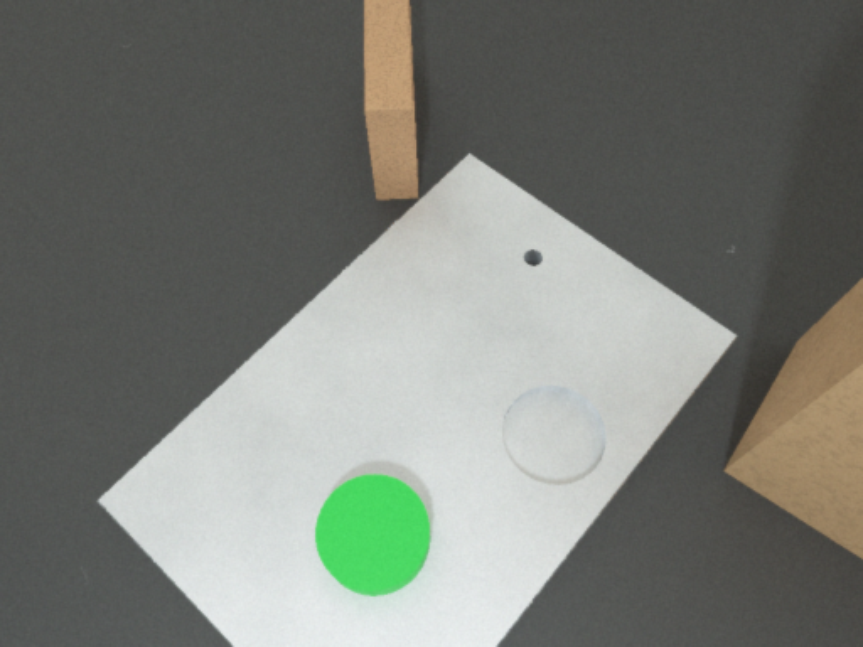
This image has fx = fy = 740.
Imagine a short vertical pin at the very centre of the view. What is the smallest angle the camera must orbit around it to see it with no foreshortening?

Approx. 64 deg.

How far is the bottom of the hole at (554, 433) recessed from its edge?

Approx. 0.6 cm.

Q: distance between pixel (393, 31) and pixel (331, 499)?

Approx. 16.7 cm.

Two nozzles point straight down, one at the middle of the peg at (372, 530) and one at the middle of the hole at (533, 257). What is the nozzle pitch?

Approx. 11.8 cm.

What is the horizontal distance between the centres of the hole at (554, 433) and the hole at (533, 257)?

Approx. 6.9 cm.

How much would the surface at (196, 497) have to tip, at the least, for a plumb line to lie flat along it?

Approx. 90 deg.

